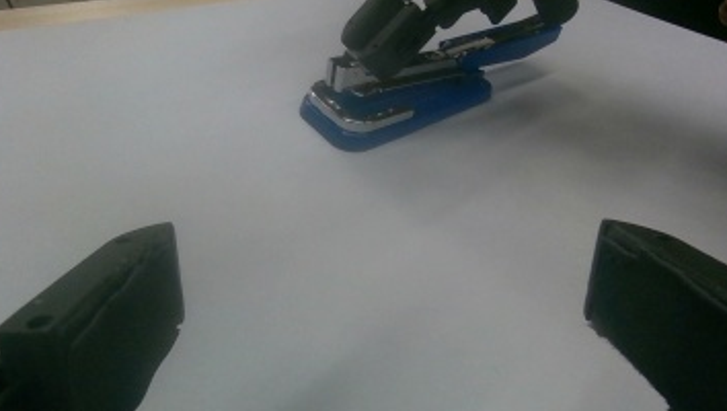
The point at (502, 372) sits 0.168 metres from the camera.
Between the stapler @ (397, 103) and the point at (473, 294), the one closer to the camera is the point at (473, 294).
From the viewpoint of this photo, the point at (187, 323) is 0.162 metres away.
As the crow flies, the point at (187, 323) to the stapler @ (397, 103) is 0.172 metres.
